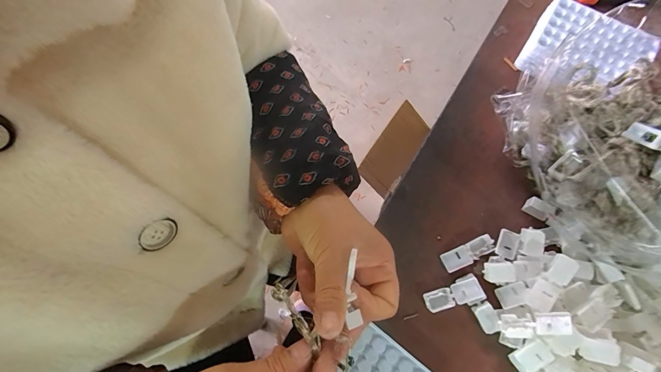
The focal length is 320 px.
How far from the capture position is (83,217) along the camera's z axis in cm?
16.7

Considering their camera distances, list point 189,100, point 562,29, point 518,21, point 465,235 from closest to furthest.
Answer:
point 189,100 → point 465,235 → point 562,29 → point 518,21

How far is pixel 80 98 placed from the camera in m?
0.169

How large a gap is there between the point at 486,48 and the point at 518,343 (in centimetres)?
34.7

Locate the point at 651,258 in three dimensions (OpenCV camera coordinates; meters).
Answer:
(0.292, 0.066, 0.294)

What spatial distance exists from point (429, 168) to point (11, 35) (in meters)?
0.342

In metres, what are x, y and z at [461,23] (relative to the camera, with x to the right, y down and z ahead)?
(0.536, -0.663, 1.315)

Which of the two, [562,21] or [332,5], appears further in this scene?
[332,5]

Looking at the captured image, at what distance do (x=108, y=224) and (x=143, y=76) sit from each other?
8.6 centimetres

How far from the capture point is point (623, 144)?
10.63 inches

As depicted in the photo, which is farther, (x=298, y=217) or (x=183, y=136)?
(x=298, y=217)

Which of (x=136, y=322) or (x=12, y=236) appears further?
(x=136, y=322)

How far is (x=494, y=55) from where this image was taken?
0.415 metres

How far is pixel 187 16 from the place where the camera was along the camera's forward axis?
186mm

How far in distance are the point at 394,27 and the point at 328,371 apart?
1.379 m

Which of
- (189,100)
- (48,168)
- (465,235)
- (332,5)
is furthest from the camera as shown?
(332,5)

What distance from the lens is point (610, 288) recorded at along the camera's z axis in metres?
0.301

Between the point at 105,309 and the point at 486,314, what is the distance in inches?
12.26

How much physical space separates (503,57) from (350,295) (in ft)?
1.219

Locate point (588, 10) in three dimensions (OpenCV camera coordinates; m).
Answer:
(0.311, -0.211, 0.388)

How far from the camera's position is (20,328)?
0.160 m

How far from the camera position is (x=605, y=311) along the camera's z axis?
0.284m

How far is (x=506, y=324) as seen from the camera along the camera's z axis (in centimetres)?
30.3
